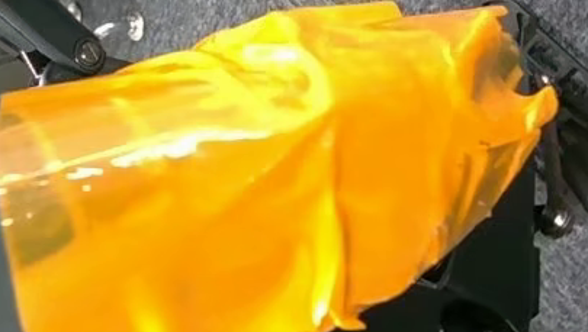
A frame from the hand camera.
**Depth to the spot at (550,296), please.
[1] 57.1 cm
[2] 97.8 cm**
[1] 57.1 cm

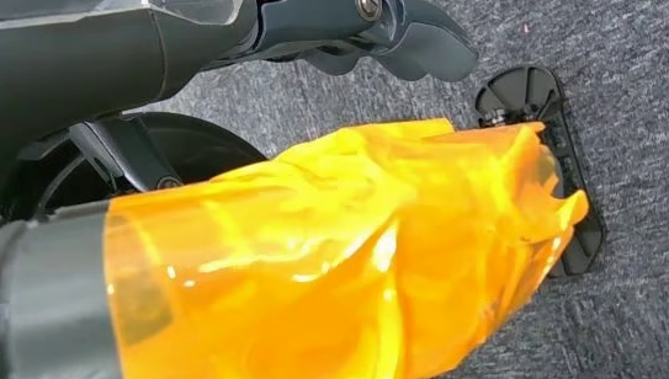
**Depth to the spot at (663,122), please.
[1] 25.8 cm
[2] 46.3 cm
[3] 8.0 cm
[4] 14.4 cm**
[2] 46.3 cm

